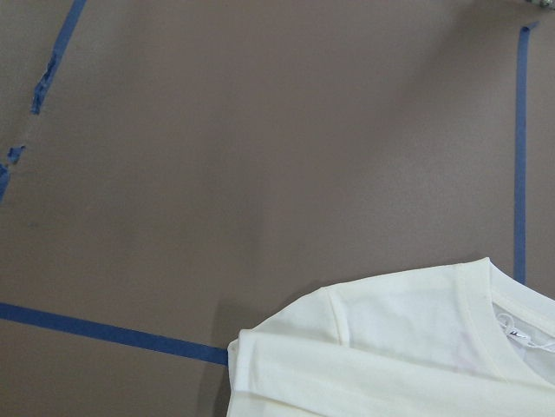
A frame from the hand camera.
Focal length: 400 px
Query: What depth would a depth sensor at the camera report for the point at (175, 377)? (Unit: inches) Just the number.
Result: 10.5
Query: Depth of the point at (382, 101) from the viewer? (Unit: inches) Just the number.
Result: 13.6
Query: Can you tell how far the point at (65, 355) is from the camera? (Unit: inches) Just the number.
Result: 10.3
